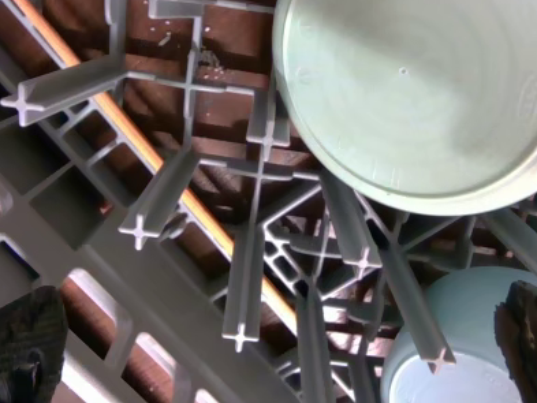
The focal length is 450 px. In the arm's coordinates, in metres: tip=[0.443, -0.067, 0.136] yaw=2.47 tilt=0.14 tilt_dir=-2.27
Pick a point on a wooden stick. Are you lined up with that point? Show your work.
Wooden stick: pixel (273, 299)
Going straight down, the gripper lands at: (275, 157)
Gap right in the image ≈ -0.001 m
Gap up in the image ≈ -0.080 m
Image right, in the arm's axes = (cos(yaw), sin(yaw)) = (cos(2.47), sin(2.47)) = (-0.783, 0.622)
Image up, in the arm's axes = (-sin(yaw), cos(yaw)) = (-0.622, -0.783)
Move = gap right × image right + gap up × image up = -0.001 × (-0.783, 0.622) + (-0.080) × (-0.622, -0.783) = (0.051, 0.062) m
Goal = tip + move = (0.443, -0.067) + (0.051, 0.062) = (0.494, -0.005) m
Distance to move = √(0.051² + 0.062²) = 0.080 m
Lined up (within 0.02 m)? 0.080 ≥ 0.02, so no
